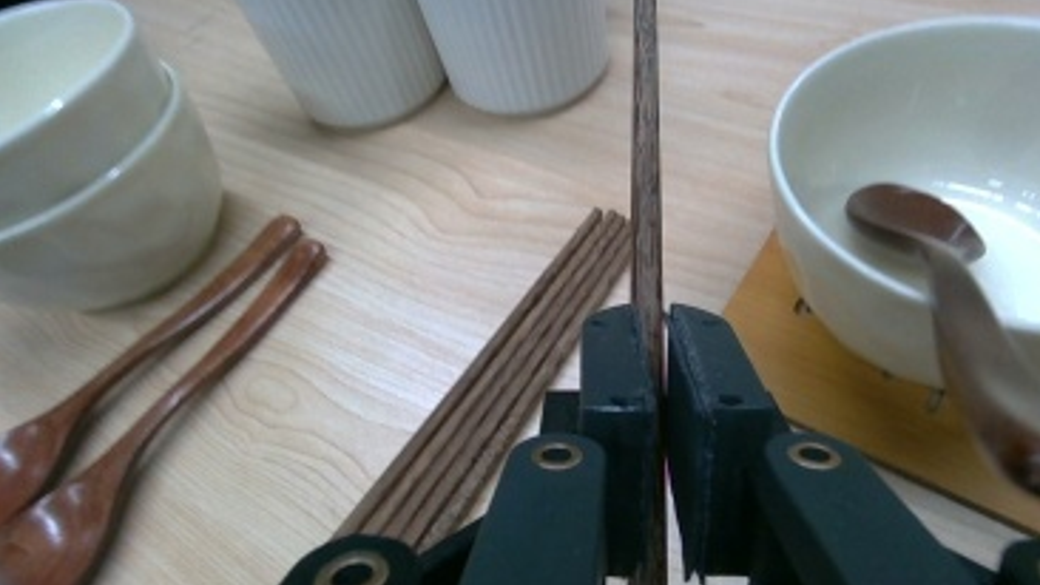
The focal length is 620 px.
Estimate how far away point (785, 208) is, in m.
0.16
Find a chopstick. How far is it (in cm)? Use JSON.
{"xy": [416, 501], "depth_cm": 19.4}
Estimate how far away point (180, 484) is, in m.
0.21
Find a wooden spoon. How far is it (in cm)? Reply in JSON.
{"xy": [35, 447], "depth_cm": 21.7}
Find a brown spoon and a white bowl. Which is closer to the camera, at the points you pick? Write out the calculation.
Brown spoon: pixel (52, 538), depth ~ 19.5 cm
White bowl: pixel (100, 251), depth ~ 23.2 cm
Comparison: 19.5 < 23.2
Closer: brown spoon
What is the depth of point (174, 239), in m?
0.26
